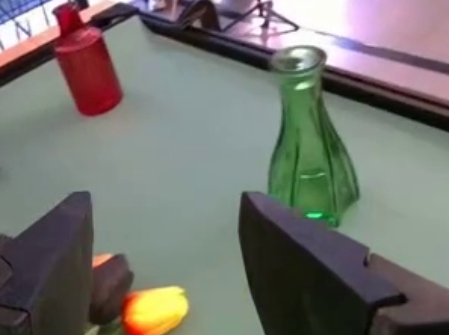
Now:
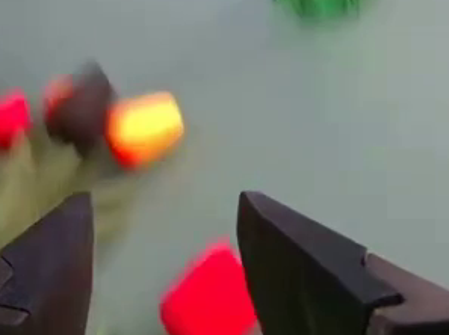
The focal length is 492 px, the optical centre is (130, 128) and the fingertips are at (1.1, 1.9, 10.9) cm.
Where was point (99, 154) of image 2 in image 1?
[114, 333]
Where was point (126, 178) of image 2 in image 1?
out of view
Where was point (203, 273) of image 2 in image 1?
out of view
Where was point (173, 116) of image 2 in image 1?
[181, 303]
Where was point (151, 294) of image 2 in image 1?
out of view
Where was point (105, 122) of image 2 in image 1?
[123, 304]
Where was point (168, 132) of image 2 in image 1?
[176, 313]
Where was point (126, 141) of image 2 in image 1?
[140, 322]
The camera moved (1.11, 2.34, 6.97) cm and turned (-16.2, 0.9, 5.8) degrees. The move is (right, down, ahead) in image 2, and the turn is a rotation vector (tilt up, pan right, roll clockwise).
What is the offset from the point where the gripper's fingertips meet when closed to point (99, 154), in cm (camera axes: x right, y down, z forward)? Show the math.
Same point in image 1: (114, 333)
Lens distortion: small, but the shift is too small to rely on once the turn is undone
Estimated depth ≈ 27.9 cm
Right of the camera = (x - centre x) × depth / focal length = (99 - 130) × 27.9 / 492 = -1.8 cm
Down from the camera = (y - centre y) × depth / focal length = (154 - 128) × 27.9 / 492 = 1.5 cm
From the fingertips = (right, down, depth) - fingertips = (-1.8, 1.5, 27.9) - (1.1, 1.9, 10.9) = (-2.9, -0.4, 17.0) cm
Is that point where the fingertips would close? no
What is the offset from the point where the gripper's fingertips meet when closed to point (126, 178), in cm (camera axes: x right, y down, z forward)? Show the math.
Same point in image 1: out of view, so can't triangulate
Estimated depth ≈ 27.4 cm
Right of the camera = (x - centre x) × depth / focal length = (126 - 130) × 27.4 / 492 = -0.2 cm
Down from the camera = (y - centre y) × depth / focal length = (178 - 128) × 27.4 / 492 = 2.8 cm
From the fingertips = (right, down, depth) - fingertips = (-0.2, 2.8, 27.4) - (1.1, 1.9, 10.9) = (-1.3, 0.9, 16.5) cm
Is that point where the fingertips would close? no
